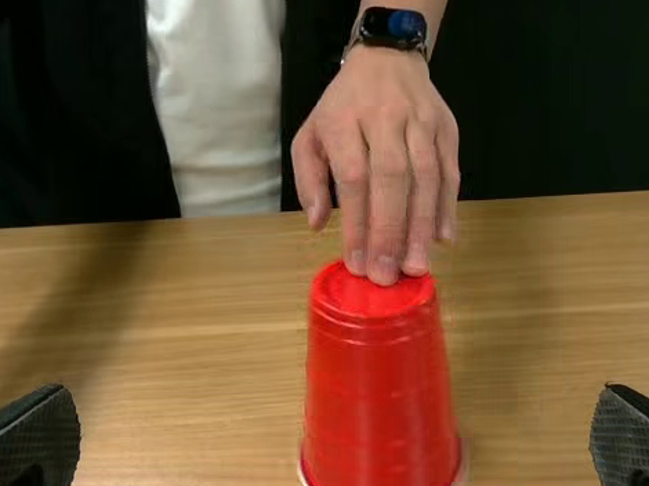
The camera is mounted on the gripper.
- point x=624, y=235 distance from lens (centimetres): 52.0
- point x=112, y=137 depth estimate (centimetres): 62.5
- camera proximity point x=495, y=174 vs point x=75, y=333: point x=75, y=333
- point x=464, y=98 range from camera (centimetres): 81.0
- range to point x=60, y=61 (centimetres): 58.0
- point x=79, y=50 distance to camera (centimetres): 57.2
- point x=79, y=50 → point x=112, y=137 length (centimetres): 10.2
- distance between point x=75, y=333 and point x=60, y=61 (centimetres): 31.6
